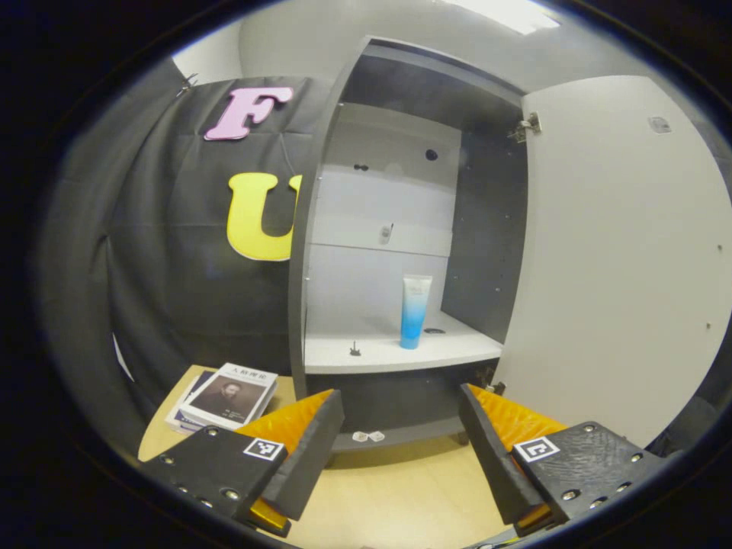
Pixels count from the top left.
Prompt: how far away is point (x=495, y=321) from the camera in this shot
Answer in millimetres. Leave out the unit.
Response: 425

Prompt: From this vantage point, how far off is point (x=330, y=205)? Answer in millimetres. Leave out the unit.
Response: 555

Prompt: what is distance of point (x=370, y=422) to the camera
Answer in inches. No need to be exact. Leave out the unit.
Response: 18

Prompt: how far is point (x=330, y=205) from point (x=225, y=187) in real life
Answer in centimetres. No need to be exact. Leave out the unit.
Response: 48

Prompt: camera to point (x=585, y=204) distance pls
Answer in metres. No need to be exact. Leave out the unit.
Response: 0.22

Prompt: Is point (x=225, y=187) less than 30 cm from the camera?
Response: No

